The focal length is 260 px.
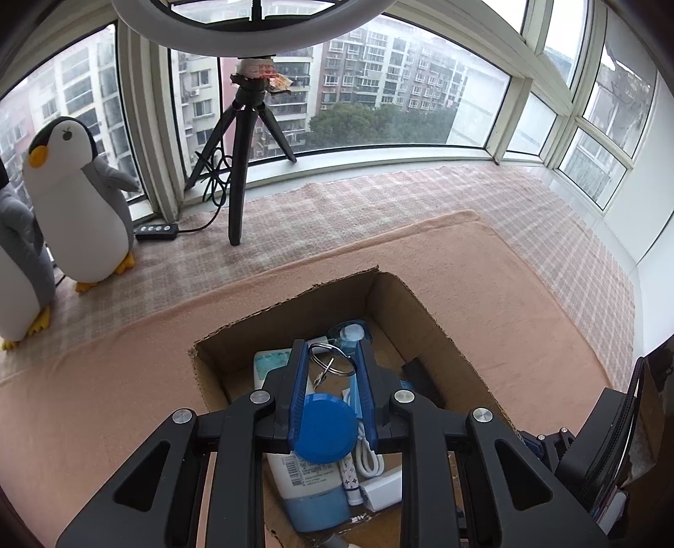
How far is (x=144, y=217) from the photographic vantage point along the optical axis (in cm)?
29.6

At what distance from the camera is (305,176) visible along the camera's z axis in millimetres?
404

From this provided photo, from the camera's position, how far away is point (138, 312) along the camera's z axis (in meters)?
0.222

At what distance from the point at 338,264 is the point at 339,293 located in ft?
0.305

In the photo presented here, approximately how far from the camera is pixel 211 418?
0.069m

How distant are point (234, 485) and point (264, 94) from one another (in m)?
0.315

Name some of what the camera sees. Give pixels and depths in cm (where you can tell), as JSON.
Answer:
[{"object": "metal key ring", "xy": [332, 358]}, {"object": "plaid cloth", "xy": [379, 202], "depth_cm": 38.5}, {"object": "black tripod", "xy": [236, 168], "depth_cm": 25.2}, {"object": "open cardboard box", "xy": [294, 295]}]

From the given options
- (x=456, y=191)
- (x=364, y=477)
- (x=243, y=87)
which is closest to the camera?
(x=364, y=477)

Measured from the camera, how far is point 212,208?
13.14 inches

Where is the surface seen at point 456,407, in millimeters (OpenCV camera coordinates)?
(103, 105, 179)

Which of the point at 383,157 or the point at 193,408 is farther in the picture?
the point at 383,157

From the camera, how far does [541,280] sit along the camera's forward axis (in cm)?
32.6

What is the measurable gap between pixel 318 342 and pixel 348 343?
1.02 inches

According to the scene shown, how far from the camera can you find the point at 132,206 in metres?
0.294

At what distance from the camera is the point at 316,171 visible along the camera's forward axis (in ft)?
1.344

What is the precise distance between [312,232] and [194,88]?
26.8 centimetres

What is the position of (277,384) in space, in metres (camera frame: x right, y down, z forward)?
(-0.020, 0.037, 0.087)

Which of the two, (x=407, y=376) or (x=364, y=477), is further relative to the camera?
(x=407, y=376)
